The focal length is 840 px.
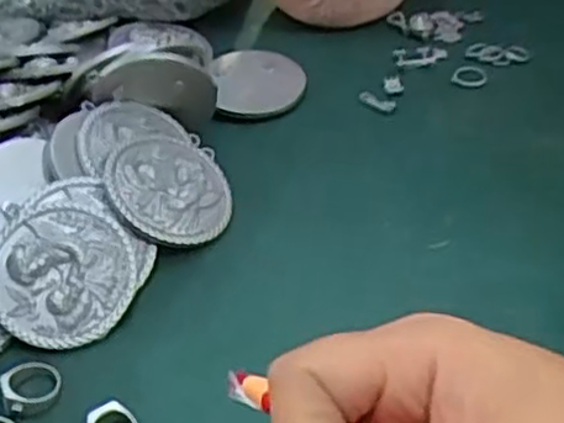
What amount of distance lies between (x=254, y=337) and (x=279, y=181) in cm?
12.4

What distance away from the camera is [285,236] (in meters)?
0.463

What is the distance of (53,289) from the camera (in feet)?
1.377

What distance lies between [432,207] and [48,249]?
0.213 meters

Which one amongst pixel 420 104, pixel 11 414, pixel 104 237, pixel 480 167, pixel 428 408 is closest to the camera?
pixel 428 408

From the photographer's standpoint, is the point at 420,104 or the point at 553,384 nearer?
the point at 553,384

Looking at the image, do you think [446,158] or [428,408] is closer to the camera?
[428,408]

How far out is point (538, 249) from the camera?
17.58 inches

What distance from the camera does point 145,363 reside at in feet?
1.326

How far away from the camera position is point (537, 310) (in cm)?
41.5

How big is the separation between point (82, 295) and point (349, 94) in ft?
0.782

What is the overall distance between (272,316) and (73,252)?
0.350ft

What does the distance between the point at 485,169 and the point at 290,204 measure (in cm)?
11.8

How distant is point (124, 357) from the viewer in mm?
408

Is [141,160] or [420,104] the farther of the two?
[420,104]

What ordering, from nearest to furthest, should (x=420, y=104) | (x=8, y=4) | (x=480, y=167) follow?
(x=480, y=167), (x=420, y=104), (x=8, y=4)

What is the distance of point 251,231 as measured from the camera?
46.9 centimetres

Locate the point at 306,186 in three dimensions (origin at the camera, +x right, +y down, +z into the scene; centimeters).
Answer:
(1.5, -1.5, 49.8)

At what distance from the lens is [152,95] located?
50.6cm

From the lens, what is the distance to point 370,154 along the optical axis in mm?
518

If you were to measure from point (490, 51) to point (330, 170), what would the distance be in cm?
16.4

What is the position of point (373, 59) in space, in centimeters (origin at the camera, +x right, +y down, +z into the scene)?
(6.4, -10.6, 58.4)

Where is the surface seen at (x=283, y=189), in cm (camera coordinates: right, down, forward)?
(0.1, -1.3, 49.8)
